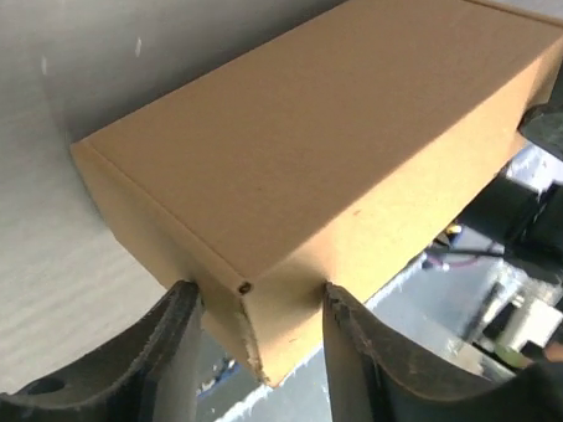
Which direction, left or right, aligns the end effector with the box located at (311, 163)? Pretty sure it's right.
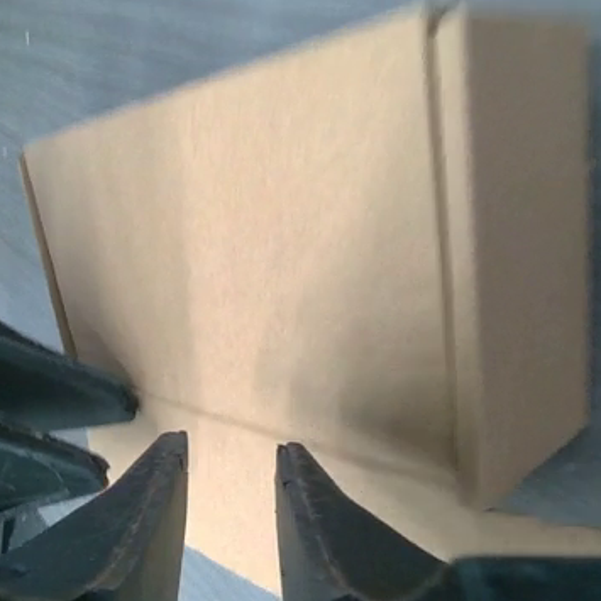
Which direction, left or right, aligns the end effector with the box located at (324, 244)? Pretty sure it's right.
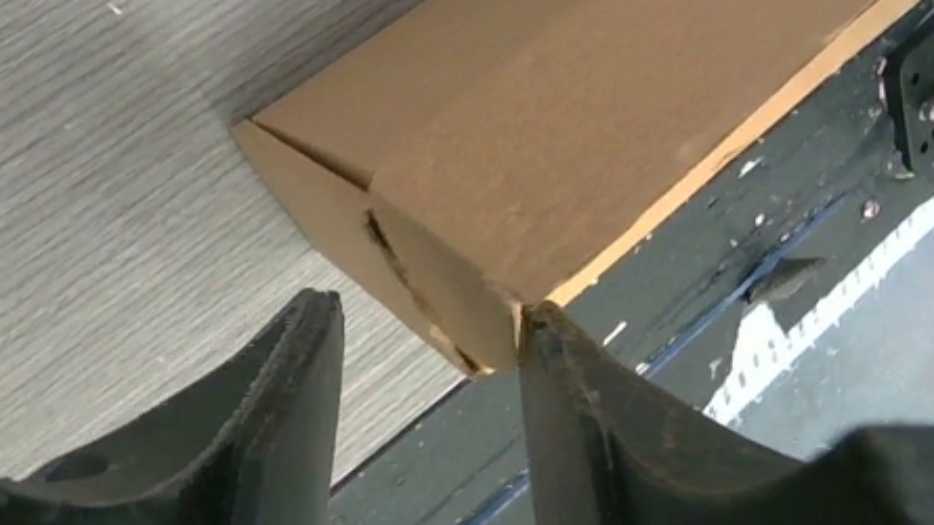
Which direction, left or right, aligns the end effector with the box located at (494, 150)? Pretty sure it's right.
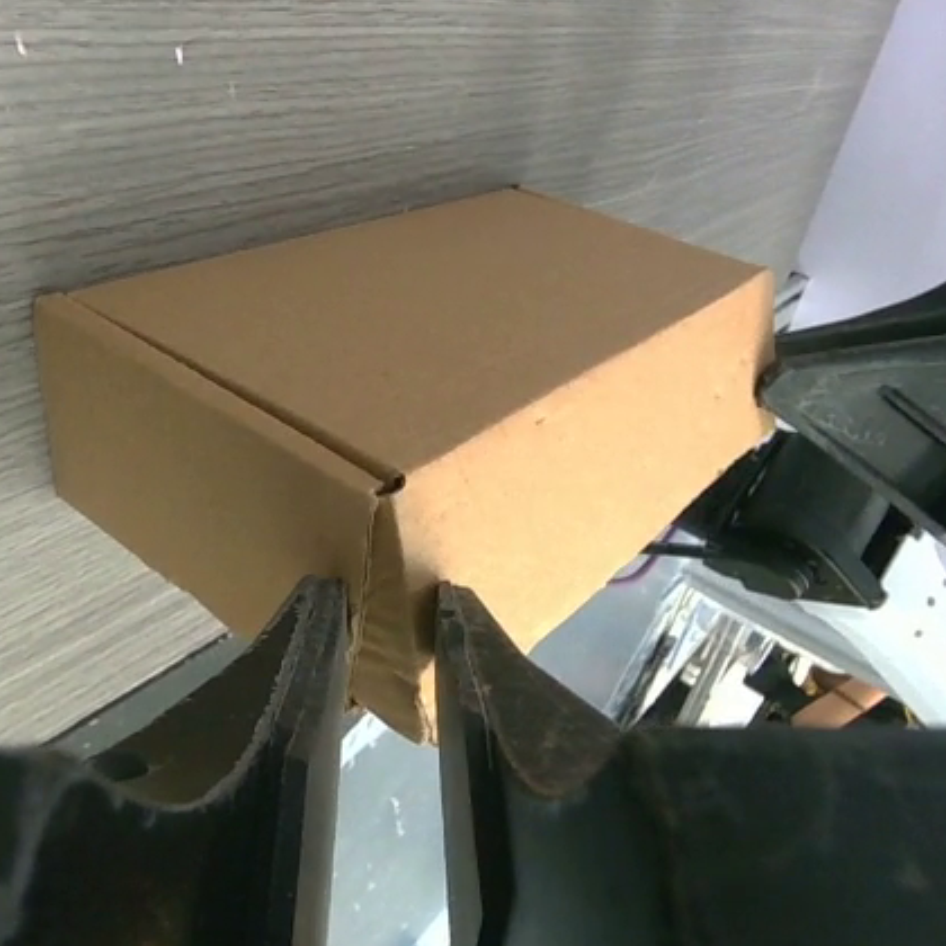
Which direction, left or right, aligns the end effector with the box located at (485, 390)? Pretty sure it's right.
